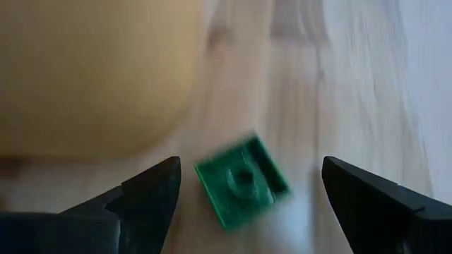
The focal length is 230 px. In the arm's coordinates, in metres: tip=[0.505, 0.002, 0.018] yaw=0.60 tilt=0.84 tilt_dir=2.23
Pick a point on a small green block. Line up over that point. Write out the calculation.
Small green block: at (242, 179)
Going straight down, the gripper lands at: (251, 166)
Error right in the picture ≈ -0.005 m
Error up in the picture ≈ -0.007 m
Picture right, in the arm's axes = (cos(yaw), sin(yaw)) = (cos(0.60), sin(0.60)) = (0.825, 0.565)
Picture up, in the arm's axes = (-sin(yaw), cos(yaw)) = (-0.565, 0.825)
Move = error right × picture right + error up × picture up = -0.005 × (0.825, 0.565) + (-0.007) × (-0.565, 0.825) = (0.000, -0.009) m
Goal = tip + move = (0.505, 0.002) + (0.000, -0.009) = (0.505, -0.007) m
Distance to move = √(0.000² + (-0.009)²) = 0.009 m
Lined up to begin with (within 0.02 m)? 0.009 < 0.02, so yes
